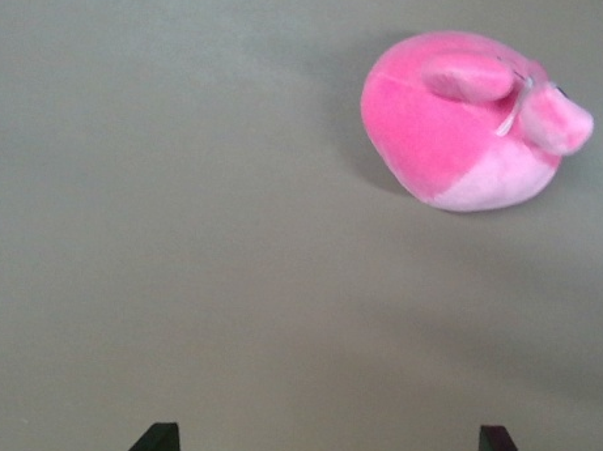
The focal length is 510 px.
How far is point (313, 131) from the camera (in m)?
0.511
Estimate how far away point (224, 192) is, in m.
0.531
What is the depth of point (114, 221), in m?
0.545
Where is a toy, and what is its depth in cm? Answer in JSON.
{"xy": [467, 119], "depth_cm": 36.6}
